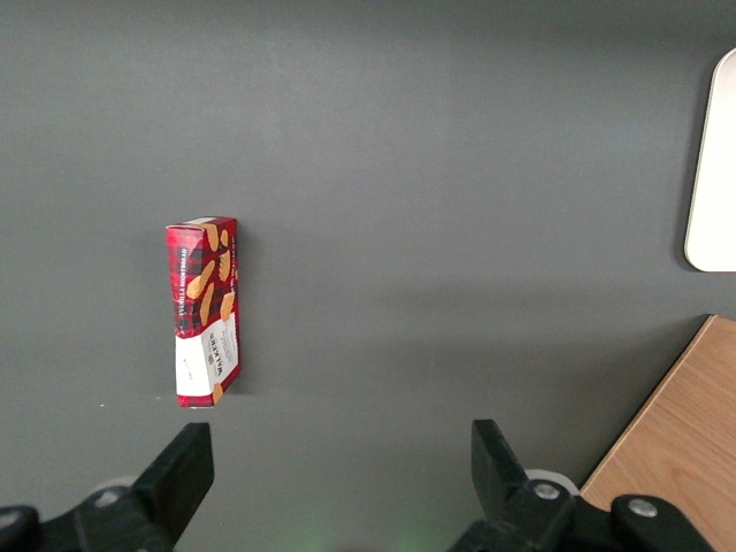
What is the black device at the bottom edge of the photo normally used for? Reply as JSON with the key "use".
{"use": "gripping and holding objects"}
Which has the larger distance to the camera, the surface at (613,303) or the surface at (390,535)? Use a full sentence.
In this photo, of the surface at (613,303) and the surface at (390,535), the more distant one is the surface at (390,535).
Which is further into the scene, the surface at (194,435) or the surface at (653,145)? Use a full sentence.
Of the surface at (194,435) and the surface at (653,145), the camera is farther from the surface at (653,145).
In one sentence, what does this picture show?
A robot gripper's view of a grey surface with a small red patterned carton, a partly visible white object and a wooden-looking piece.
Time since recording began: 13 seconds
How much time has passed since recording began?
13 seconds have passed since recording began.
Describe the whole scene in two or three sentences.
A red carton with a plaid pattern and pictures of biscuits lies on a plain grey surface. Part of a white object with rounded corners shows at the right edge, with a wood-grained piece below it. Two black gripper fingers reach in from the bottom.
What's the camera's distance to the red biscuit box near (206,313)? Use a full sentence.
The camera depth at the red biscuit box near (206,313) is 46.5 centimeters.
